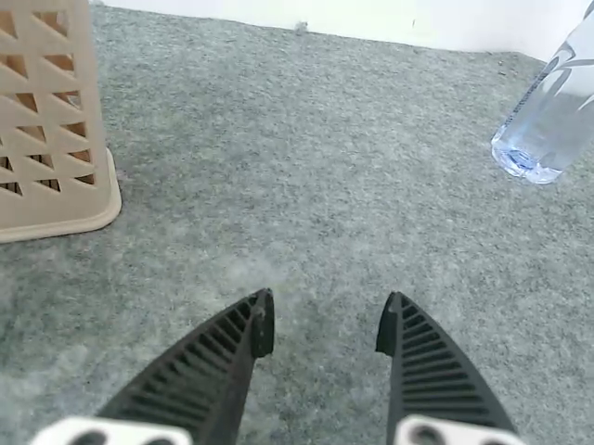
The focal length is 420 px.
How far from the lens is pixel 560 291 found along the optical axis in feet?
0.759

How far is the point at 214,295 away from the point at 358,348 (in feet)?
0.232

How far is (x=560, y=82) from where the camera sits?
0.249 metres

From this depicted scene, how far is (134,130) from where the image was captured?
0.824 ft

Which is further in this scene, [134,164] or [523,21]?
[523,21]

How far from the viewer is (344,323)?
7.86 inches

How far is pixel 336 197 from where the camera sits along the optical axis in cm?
24.7

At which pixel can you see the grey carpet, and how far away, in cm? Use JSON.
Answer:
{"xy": [325, 185], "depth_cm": 25.1}

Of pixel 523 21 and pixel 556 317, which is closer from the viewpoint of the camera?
pixel 556 317

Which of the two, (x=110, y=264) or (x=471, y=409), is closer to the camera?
(x=471, y=409)

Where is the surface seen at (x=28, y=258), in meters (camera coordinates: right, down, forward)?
(-0.121, 0.017, 0.194)

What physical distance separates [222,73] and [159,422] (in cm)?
26.6

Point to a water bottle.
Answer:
(548, 121)

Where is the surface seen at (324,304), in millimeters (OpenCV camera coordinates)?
(15, 41, 203)

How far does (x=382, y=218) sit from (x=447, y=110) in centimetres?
13.1

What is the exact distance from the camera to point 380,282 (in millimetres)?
216

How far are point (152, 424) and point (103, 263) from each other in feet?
0.456

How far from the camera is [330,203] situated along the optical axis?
0.799ft

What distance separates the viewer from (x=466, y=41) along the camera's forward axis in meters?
0.396
